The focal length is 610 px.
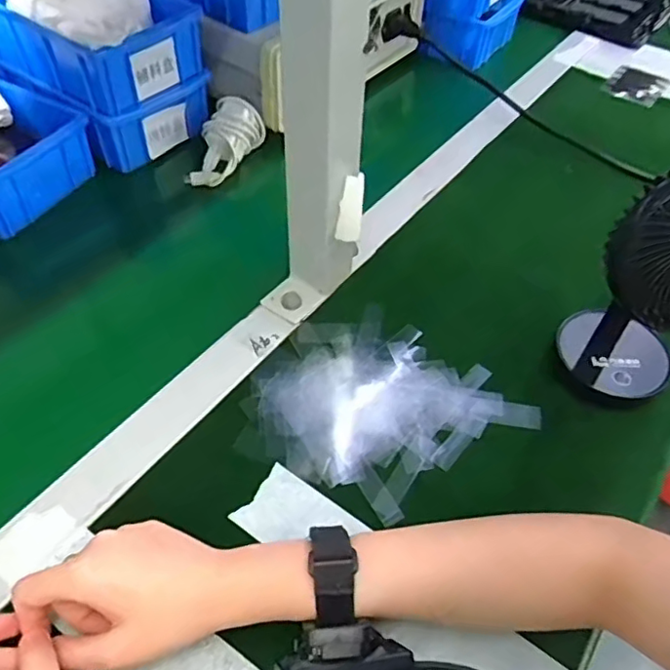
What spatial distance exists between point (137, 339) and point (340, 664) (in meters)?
0.615

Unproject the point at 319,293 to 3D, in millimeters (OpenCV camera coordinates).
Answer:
(-13, -36, 540)

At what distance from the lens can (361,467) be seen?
0.429 metres

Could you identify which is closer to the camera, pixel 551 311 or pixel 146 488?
pixel 146 488

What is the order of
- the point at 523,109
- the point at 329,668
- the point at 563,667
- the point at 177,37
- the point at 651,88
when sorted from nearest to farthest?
the point at 329,668 < the point at 563,667 < the point at 177,37 < the point at 523,109 < the point at 651,88

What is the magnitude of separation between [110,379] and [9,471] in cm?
16.9

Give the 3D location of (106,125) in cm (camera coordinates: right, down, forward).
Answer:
(-21.9, -20.0, 61.3)

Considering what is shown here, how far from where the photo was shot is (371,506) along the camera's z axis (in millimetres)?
412

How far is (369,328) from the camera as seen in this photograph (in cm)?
51.4

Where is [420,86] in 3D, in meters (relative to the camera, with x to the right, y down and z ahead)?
(0.121, -0.345, 0.872)

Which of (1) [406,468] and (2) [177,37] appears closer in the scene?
(1) [406,468]

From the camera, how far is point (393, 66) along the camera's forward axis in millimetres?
871

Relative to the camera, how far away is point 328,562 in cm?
33.1

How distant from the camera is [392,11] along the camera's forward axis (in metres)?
0.781

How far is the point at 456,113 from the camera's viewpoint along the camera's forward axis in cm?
85.5

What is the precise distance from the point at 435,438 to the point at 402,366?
70 mm

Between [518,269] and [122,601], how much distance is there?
457mm

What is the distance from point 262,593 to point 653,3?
1208 millimetres

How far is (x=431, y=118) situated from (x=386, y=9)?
0.163 meters

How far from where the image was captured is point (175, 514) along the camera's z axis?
402 millimetres

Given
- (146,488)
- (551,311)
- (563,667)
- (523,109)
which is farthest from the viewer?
(523,109)

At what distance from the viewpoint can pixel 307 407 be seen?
460 mm
